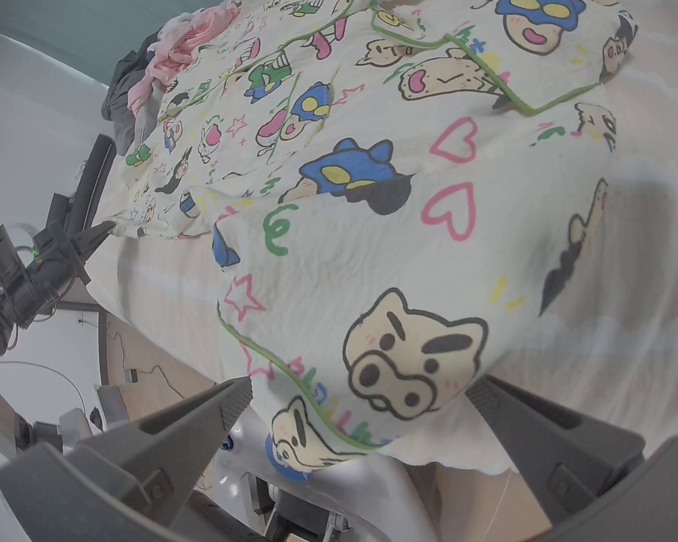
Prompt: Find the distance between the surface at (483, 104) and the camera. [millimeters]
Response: 72 mm.

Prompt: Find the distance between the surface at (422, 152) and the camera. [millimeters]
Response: 87 mm.

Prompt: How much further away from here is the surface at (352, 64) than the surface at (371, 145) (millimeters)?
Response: 21 mm.

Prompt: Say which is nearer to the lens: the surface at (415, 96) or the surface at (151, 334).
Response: The surface at (415, 96).

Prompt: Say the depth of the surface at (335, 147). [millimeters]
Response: 105 mm.

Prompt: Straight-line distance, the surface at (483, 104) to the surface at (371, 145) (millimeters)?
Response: 54 mm.

